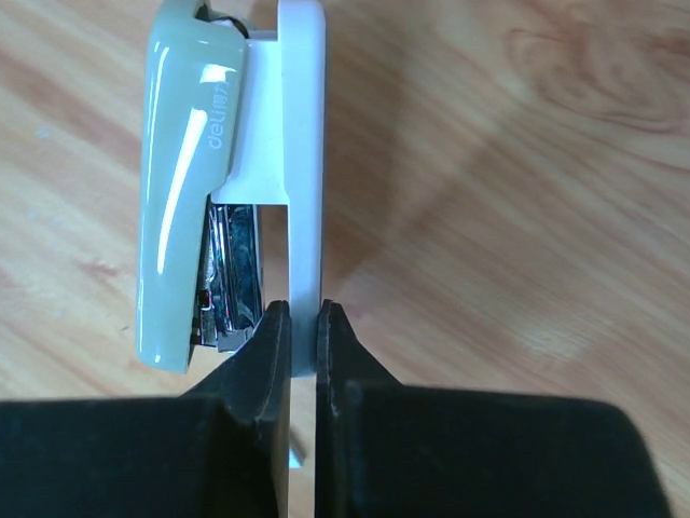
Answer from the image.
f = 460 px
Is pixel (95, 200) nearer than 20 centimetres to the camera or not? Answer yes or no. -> yes
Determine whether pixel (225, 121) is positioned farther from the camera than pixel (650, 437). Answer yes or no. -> no
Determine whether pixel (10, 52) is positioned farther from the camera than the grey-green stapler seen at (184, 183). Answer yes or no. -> yes
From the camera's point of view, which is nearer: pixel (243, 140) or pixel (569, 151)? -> pixel (243, 140)
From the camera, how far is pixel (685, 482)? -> 17.4 centimetres
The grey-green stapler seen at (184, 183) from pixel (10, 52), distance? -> 10.4 centimetres
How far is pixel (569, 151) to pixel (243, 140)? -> 8.5 centimetres
